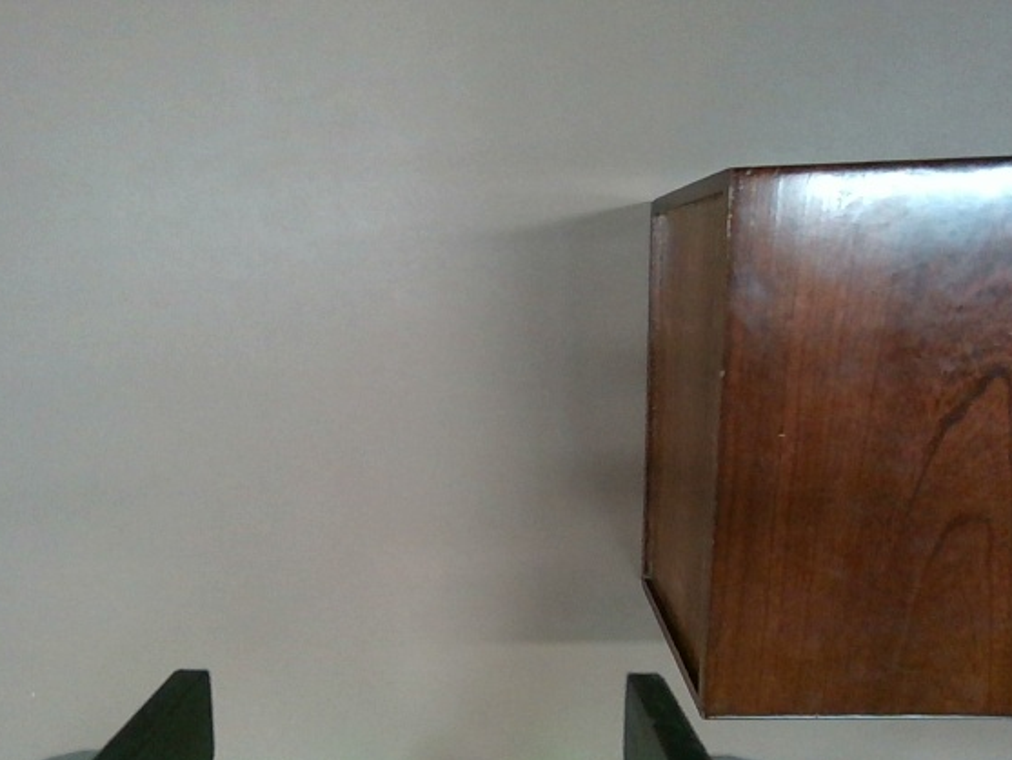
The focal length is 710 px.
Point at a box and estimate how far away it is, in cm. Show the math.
Location: (854, 437)
Opposite edges: (840, 166), (840, 715)
Apparent size = 715 - 166 = 549 px
Physical size: about 33.9 cm
Depth = focal length * physical size / apparent size = 710 * 33.9 / 549 = 43.8 cm
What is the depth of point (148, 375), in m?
0.645
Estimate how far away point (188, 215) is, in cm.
60.9
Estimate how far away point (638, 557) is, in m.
0.661
